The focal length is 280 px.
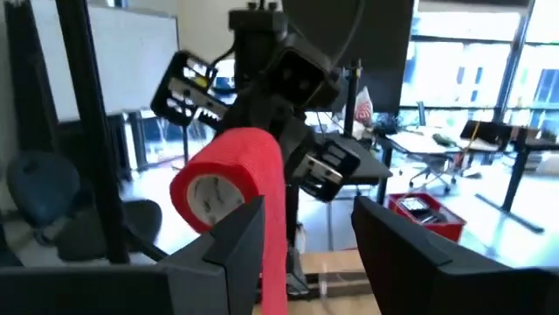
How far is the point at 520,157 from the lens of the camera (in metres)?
2.692

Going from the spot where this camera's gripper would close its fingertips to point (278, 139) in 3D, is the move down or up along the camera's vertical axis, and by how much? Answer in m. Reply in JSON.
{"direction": "up", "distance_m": 0.033}

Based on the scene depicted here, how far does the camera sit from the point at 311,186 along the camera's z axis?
0.273m

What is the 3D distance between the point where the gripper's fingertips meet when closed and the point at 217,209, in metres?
0.063

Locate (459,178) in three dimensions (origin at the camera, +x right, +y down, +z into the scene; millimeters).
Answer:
(2399, 264, 3826)

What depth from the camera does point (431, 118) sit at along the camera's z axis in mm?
3868

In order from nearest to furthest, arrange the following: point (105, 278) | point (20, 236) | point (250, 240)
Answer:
point (105, 278)
point (250, 240)
point (20, 236)

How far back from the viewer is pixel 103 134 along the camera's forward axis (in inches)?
21.11

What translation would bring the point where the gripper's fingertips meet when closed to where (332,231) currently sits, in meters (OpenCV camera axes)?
(0.416, 0.630, 2.405)

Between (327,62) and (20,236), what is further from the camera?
(20,236)

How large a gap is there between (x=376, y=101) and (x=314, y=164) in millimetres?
3623

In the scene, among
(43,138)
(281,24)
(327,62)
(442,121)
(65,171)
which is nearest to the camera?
(327,62)

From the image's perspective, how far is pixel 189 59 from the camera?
225 millimetres

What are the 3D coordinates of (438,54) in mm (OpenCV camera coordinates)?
(1970, -1334, 3585)

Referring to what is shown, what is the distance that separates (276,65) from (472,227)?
122.28 inches

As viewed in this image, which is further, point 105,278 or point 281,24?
point 281,24

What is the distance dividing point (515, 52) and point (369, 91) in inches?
75.48

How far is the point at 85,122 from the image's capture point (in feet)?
1.709

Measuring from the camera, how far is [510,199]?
9.555 feet

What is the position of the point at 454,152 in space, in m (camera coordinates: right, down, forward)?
(1.358, -0.049, 2.233)

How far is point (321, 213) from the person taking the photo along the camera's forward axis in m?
2.812

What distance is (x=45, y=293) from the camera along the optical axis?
3.5 cm

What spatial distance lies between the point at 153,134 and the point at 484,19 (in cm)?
425.9

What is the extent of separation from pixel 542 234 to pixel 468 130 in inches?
46.90

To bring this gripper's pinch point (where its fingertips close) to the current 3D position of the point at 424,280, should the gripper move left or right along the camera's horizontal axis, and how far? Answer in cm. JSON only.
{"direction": "right", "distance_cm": 2.0}

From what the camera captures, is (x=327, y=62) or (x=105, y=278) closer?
(x=105, y=278)

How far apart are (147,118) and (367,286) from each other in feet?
10.270
